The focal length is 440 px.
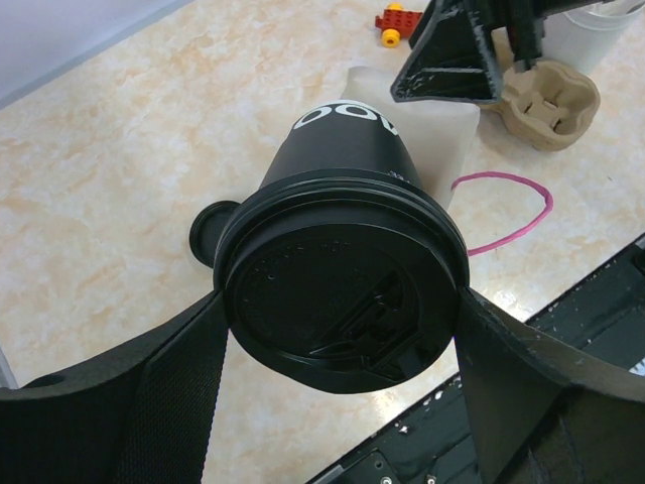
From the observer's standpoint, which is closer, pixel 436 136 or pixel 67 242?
pixel 436 136

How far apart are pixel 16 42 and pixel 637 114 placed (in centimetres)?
92.2

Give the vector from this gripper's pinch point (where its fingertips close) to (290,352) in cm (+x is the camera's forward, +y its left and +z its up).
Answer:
(0.4, 1.8, -1.9)

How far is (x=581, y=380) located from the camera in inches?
2.76

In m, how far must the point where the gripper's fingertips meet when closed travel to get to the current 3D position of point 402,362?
0.03

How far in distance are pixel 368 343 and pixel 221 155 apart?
54.9 cm

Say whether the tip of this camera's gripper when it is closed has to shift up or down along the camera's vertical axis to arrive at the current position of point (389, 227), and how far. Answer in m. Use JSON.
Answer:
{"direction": "up", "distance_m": 0.023}

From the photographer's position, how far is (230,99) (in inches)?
26.37

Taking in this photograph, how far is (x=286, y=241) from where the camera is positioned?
12.6 cm

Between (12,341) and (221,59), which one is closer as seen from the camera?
(12,341)

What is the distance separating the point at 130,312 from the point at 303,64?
44.3 centimetres

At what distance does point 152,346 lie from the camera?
9.6 cm

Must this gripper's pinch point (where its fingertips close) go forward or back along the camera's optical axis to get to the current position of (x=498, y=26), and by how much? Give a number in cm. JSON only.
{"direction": "forward", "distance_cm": 10.5}

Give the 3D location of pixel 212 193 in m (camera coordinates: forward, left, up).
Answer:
(0.632, 0.158, 0.070)

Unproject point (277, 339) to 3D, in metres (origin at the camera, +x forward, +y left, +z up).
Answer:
(0.149, 0.015, -0.033)

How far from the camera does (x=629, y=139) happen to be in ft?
1.98

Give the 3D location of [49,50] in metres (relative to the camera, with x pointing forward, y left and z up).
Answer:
(0.692, 0.425, 0.298)

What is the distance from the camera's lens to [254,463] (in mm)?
536

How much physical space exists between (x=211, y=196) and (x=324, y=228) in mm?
536

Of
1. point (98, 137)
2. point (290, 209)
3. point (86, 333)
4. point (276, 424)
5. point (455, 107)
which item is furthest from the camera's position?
point (98, 137)

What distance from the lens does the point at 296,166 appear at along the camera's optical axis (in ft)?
0.47

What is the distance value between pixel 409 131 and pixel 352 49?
388 mm

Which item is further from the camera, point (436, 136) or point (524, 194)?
point (524, 194)

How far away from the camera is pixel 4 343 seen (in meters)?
0.60

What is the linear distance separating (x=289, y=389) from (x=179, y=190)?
0.32 metres

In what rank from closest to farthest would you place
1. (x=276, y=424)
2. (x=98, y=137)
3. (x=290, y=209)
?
(x=290, y=209) < (x=276, y=424) < (x=98, y=137)

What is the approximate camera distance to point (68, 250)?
0.63 m
